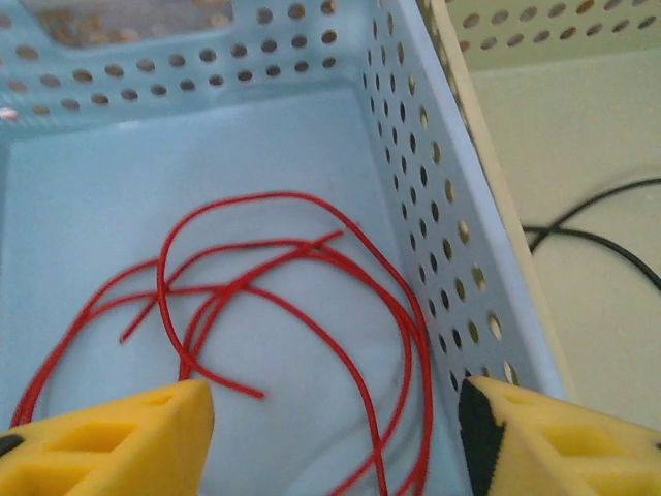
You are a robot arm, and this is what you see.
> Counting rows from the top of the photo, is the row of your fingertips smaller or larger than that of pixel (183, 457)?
smaller
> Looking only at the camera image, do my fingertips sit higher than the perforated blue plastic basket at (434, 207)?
no
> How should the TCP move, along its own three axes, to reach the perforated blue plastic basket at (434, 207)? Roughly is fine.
right 4 cm, then up 2 cm, then forward 7 cm
